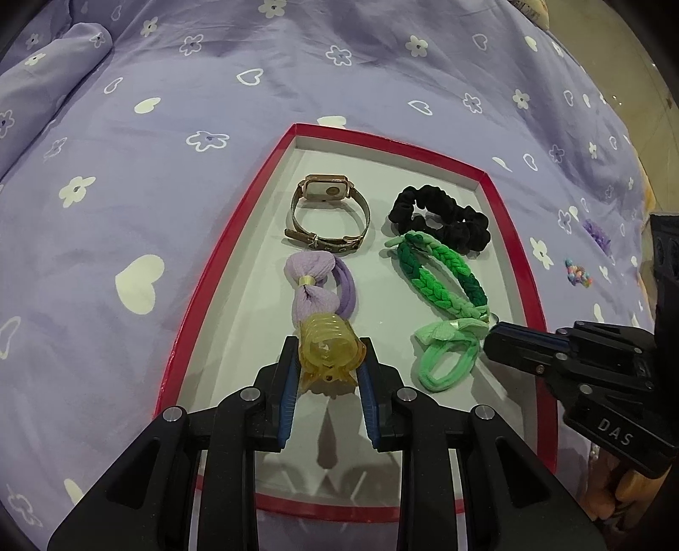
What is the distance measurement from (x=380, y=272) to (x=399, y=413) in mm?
111

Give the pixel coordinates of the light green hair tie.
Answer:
[446, 360]

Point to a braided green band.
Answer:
[441,275]

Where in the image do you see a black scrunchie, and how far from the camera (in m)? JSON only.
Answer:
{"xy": [441, 220], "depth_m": 0.197}

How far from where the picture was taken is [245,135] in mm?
220

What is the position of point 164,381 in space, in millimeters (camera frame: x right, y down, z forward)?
(-71, 45, 92)

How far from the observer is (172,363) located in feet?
0.32

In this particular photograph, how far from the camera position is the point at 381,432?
66 millimetres

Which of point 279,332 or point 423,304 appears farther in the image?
point 423,304

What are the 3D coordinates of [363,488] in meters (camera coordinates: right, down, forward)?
(0.018, 0.104, 0.099)

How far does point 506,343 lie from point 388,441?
0.10m

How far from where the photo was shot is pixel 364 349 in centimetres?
10.9

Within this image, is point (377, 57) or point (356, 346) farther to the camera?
point (377, 57)

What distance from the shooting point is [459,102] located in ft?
1.08

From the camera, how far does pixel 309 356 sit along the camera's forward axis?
102 millimetres

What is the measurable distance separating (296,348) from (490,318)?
0.14m

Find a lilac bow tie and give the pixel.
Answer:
[312,284]

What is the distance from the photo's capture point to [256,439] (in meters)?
0.07

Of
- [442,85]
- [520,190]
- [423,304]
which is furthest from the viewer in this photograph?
[442,85]

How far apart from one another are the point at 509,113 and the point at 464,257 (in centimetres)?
41.4

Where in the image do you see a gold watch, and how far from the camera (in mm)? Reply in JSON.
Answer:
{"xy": [327, 212], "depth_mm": 195}

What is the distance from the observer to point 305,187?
18.5 centimetres

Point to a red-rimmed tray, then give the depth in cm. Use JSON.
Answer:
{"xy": [221, 262], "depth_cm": 13.6}
